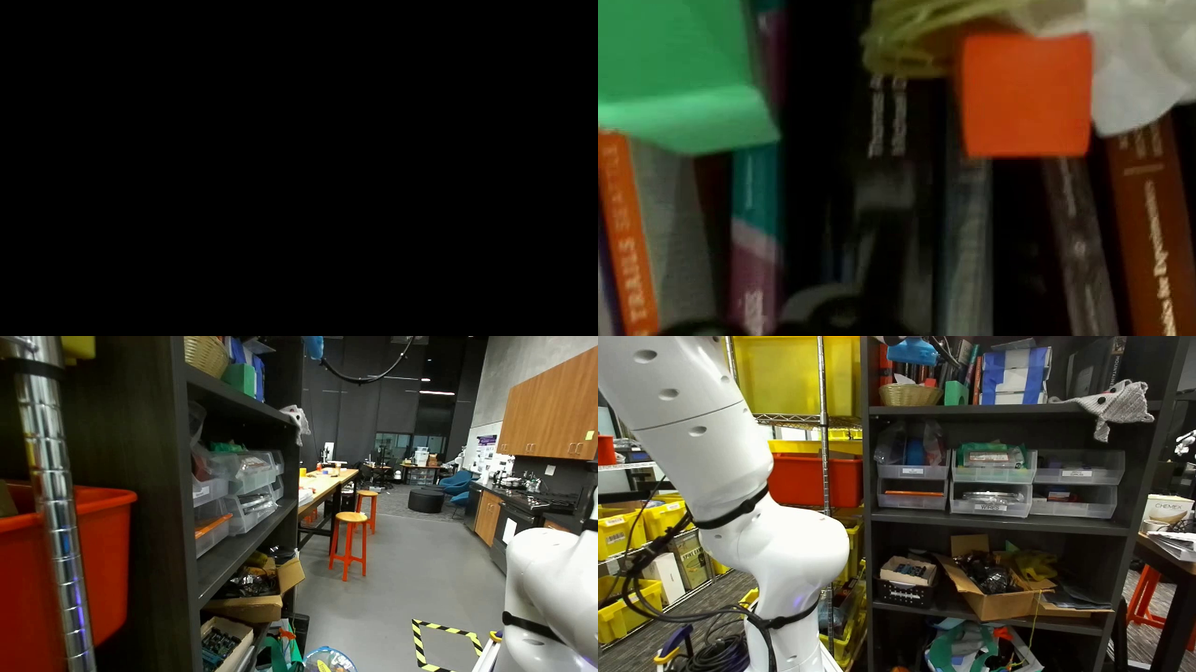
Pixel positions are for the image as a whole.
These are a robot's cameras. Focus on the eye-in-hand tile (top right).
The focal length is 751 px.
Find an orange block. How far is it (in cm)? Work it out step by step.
Pixel: (1026, 95)
Edge pixels: (954, 91), (1090, 91)
Span in the image = 1090 - 954 = 136 px
Actual span ≈ 3.7 cm
Distance = focal length × actual span / span in the image = 751 × 3.7 / 136 = 20.4 cm
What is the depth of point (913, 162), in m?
0.30
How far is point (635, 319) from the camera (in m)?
0.28
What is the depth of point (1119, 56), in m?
0.24
